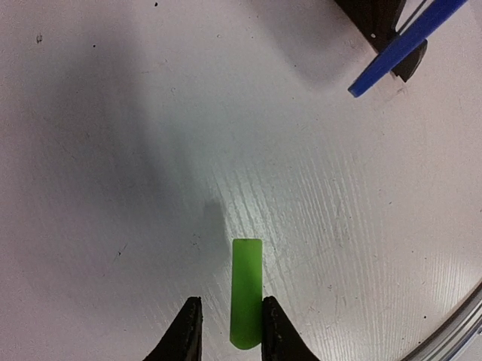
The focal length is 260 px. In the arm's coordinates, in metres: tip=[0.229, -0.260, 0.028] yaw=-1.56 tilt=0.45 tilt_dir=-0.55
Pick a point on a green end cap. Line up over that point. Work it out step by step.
Green end cap: pixel (246, 287)
Spot straight below the gripper: (235, 305)
Error right in the picture ≈ 0.002 m
Error up in the picture ≈ 0.012 m
Picture right, in the arm's axes = (cos(yaw), sin(yaw)) = (cos(-1.56), sin(-1.56)) = (0.011, -1.000)
Picture up, in the arm's axes = (-sin(yaw), cos(yaw)) = (1.000, 0.011)
Move = error right * picture right + error up * picture up = 0.002 * (0.011, -1.000) + 0.012 * (1.000, 0.011) = (0.012, -0.002) m
Goal = tip + move = (0.229, -0.260) + (0.012, -0.002) = (0.241, -0.262) m
Length of the move = sqrt(0.012^2 + (-0.002)^2) = 0.012 m
Lined up to begin with (within 0.02 m)? 0.012 < 0.02, so yes
